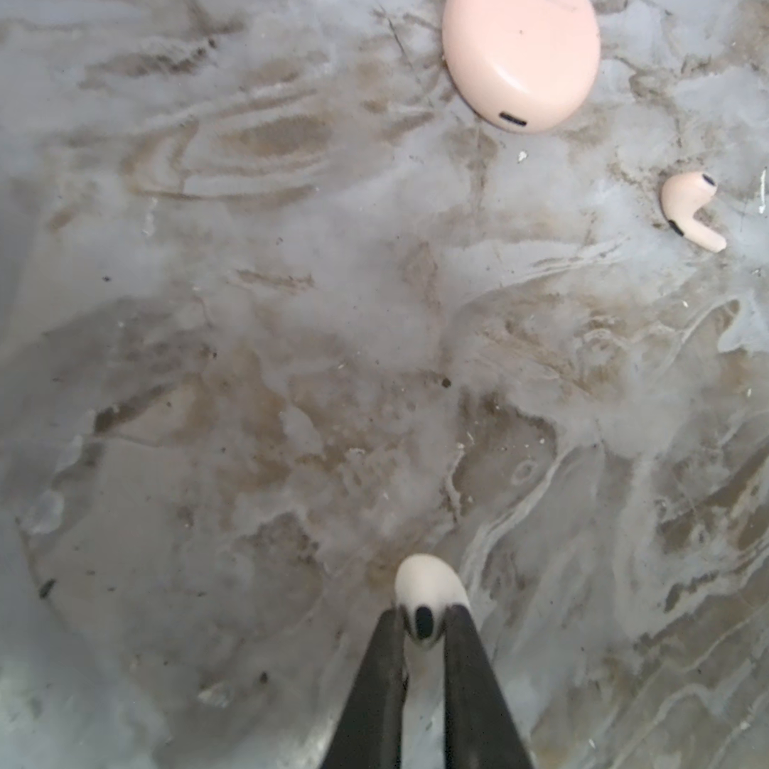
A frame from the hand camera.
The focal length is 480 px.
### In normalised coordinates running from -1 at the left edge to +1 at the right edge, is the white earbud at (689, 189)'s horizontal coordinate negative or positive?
positive

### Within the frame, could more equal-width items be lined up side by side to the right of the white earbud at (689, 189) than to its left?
no

